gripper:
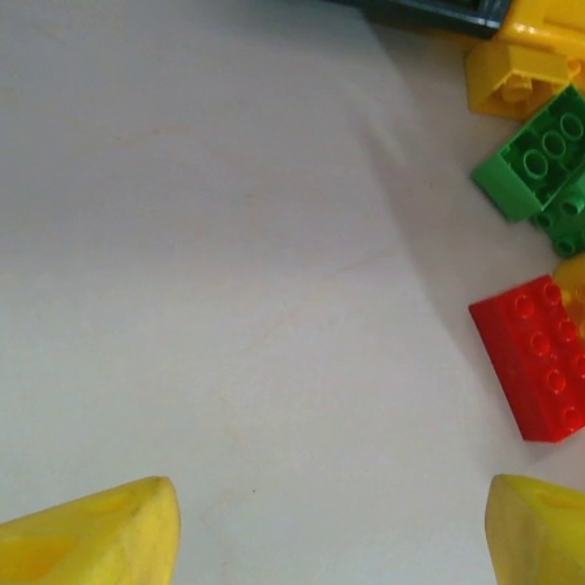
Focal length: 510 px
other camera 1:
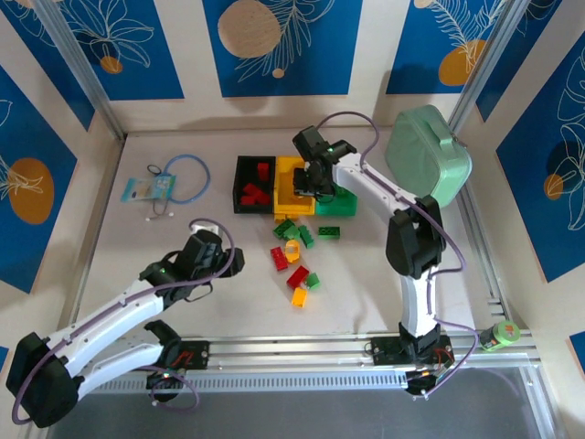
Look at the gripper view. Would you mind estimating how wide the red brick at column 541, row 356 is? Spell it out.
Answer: four centimetres
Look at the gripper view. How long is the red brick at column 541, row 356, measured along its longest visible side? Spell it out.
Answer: six centimetres
